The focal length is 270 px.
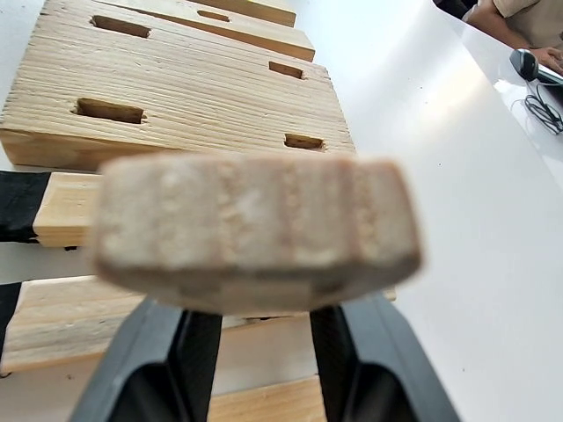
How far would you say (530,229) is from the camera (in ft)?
1.047

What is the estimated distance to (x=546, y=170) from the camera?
16.65 inches

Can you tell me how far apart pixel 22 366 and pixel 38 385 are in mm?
17

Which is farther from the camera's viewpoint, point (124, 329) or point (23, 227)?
point (23, 227)

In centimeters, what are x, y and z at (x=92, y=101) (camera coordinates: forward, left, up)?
(15.7, 10.6, 7.4)

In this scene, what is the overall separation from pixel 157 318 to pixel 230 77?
0.202 meters

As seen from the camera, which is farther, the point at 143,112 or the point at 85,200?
the point at 143,112

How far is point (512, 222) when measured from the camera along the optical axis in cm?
31.1

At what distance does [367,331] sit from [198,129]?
161 millimetres

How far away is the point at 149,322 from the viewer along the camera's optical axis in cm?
6.3

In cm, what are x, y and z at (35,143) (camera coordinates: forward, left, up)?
(13.9, 12.5, 4.4)

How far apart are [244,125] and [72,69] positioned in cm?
10.8

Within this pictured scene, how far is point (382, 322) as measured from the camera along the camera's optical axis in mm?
62

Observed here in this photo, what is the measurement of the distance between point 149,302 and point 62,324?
0.244 feet

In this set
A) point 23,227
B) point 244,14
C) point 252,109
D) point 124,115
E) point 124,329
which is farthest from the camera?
point 244,14

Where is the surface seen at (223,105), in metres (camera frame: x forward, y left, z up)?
(0.194, 0.037, 0.088)

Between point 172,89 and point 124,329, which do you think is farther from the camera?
point 172,89

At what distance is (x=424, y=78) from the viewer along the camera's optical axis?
405mm

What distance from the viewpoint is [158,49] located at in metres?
0.196

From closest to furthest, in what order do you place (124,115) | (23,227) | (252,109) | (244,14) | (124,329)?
(124,329)
(23,227)
(124,115)
(252,109)
(244,14)

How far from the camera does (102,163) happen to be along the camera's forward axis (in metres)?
0.158

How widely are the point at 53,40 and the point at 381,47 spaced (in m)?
0.410

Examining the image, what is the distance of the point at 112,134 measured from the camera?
0.151 m
